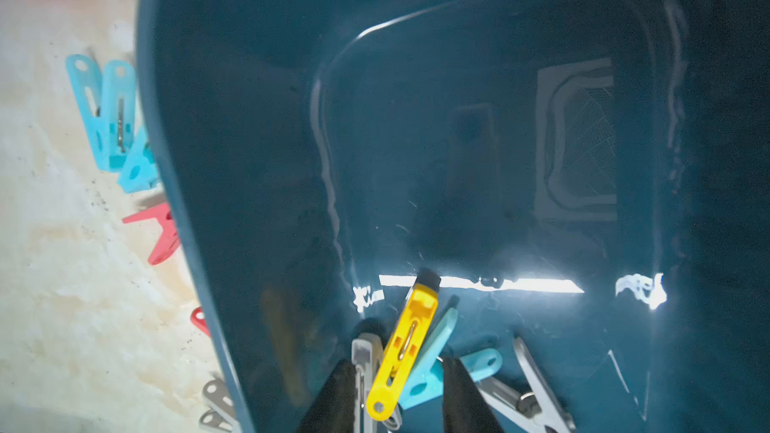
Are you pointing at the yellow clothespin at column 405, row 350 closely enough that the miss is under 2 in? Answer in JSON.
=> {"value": true}
